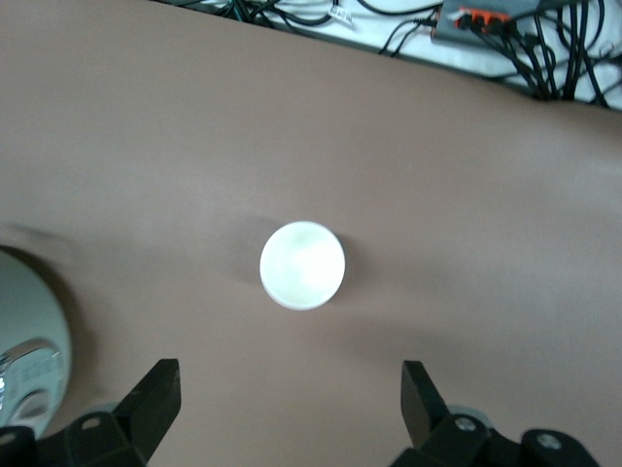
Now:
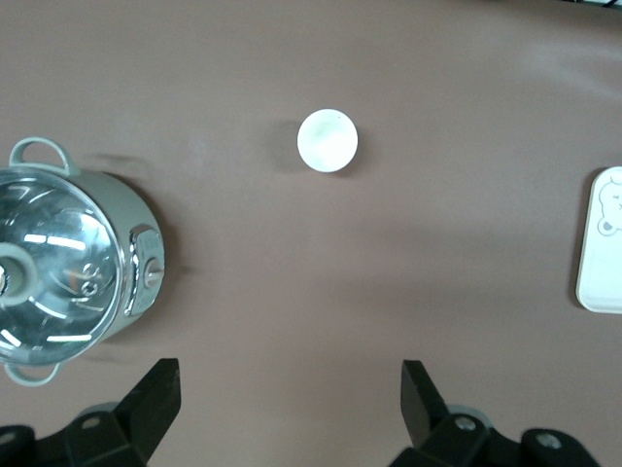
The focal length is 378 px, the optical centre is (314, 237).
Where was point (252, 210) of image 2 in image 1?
[198, 326]
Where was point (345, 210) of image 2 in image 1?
[321, 345]
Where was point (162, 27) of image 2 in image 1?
[123, 82]
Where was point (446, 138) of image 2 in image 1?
[468, 269]
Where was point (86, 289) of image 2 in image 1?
out of view
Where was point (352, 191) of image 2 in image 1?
[334, 321]
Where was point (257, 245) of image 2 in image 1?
[197, 374]
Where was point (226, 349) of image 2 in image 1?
out of view
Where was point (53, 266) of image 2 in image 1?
out of view
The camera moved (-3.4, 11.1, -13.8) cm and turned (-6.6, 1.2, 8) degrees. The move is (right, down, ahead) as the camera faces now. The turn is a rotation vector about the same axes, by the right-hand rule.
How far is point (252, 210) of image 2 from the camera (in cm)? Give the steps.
Match in image 1: (198, 326)
Lens distortion: small
Without the rotation = (198, 326) rotated by (6.6, -1.2, -8) degrees = (202, 297)
Parallax in y = 297 - 210 = 87 px
Pixels from centre = 297 - 237 = 60 px
Depth = (focal length × move down - pixels from centre × move ahead) / parallax = (378 × 11.1 - 60 × (-13.8)) / 87 = (4195.8 - (-828)) / 87 = 5023.8 / 87 = 57.7 cm
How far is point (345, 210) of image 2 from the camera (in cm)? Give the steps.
Match in image 1: (321, 345)
Lens distortion: small
Without the rotation = (321, 345) rotated by (6.6, -1.2, -8) degrees = (325, 298)
Parallax in y = 298 - 210 = 88 px
Pixels from centre = 298 - 237 = 61 px
Depth = (focal length × move down - pixels from centre × move ahead) / parallax = (378 × 11.1 - 61 × (-13.8)) / 88 = (4195.8 - (-841.8)) / 88 = 5037.6 / 88 = 57.2 cm
